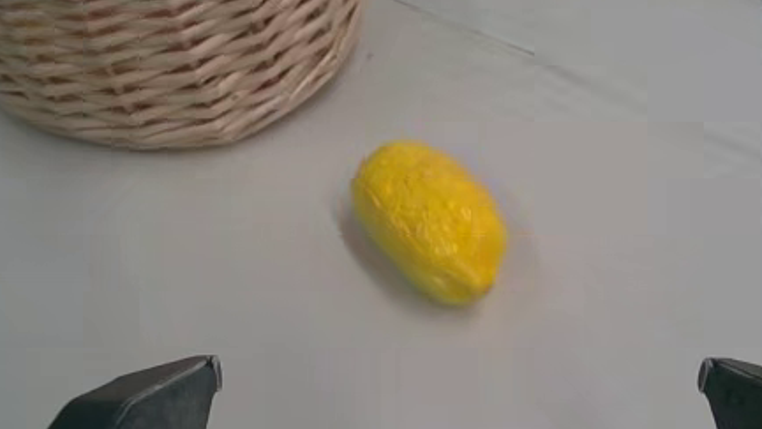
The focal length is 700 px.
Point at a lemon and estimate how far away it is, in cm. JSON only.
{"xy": [427, 219], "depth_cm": 25.0}
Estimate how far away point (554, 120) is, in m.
0.350
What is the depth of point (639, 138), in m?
0.345
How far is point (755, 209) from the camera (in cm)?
31.7
